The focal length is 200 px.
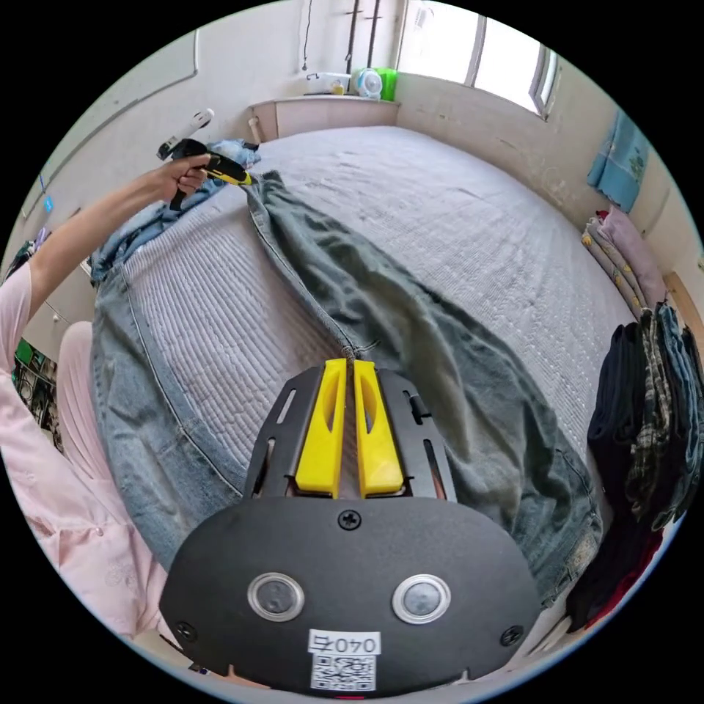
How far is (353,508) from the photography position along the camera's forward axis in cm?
4.7

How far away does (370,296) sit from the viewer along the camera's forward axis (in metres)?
0.233

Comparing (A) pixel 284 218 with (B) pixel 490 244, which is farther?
(B) pixel 490 244

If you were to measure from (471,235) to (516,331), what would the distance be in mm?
237

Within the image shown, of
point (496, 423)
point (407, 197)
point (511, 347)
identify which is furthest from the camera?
point (407, 197)

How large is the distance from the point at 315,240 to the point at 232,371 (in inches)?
8.55

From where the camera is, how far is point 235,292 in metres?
0.238

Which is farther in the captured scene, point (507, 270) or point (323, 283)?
point (507, 270)

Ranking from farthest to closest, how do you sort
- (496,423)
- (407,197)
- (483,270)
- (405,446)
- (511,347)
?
(407,197) > (483,270) > (511,347) > (496,423) > (405,446)

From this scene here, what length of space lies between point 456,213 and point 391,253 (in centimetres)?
27.4

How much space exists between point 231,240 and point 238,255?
5.5cm

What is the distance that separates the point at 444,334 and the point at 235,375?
0.781ft

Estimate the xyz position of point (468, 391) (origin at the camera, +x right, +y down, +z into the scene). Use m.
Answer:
(0.125, 0.034, 0.203)

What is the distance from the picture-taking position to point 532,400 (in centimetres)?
20.1

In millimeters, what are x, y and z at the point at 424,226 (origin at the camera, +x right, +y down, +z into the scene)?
(136, -260, 338)

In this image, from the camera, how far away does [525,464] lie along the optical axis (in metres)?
0.170

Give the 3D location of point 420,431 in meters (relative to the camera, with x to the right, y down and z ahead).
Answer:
(0.026, 0.028, 0.074)

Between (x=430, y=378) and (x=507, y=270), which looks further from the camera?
(x=507, y=270)

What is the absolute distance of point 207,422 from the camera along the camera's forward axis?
6.87 inches

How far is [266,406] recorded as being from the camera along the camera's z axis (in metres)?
0.184

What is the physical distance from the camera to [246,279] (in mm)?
247

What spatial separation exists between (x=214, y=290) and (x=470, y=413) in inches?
14.04

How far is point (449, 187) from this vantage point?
0.457 m
